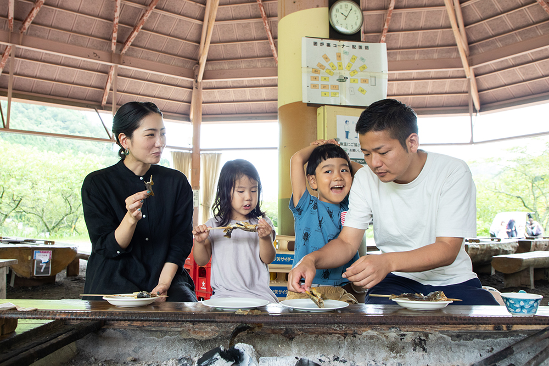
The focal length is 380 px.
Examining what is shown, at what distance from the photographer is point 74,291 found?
6.09m

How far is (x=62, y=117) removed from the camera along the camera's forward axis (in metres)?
21.3

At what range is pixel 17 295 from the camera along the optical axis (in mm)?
5699

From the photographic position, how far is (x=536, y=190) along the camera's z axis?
1748 cm

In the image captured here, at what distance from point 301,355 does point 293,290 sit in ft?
0.93

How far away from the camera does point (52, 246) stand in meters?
6.35

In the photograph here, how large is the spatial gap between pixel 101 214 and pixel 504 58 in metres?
9.08

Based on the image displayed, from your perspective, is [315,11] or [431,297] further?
[315,11]

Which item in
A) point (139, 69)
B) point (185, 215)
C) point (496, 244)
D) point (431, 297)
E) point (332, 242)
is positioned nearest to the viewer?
point (431, 297)

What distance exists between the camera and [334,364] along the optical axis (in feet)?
4.73

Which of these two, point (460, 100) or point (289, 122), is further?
point (460, 100)

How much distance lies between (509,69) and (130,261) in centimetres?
970

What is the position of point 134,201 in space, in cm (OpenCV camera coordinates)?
(-70, 9, 191)

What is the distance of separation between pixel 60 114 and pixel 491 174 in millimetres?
23484

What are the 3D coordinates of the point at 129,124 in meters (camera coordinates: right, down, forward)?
(-0.85, -0.34, 2.23)

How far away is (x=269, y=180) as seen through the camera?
70.4ft

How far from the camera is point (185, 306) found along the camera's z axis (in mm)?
1612

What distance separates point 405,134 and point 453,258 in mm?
643

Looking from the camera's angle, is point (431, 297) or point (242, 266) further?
point (242, 266)

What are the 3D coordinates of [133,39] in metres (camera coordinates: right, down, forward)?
(-3.20, -3.26, 8.73)

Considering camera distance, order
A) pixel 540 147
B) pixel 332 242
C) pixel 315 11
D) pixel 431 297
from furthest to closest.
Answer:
pixel 540 147 → pixel 315 11 → pixel 332 242 → pixel 431 297

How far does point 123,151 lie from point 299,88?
1.79m

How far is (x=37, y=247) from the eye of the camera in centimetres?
604
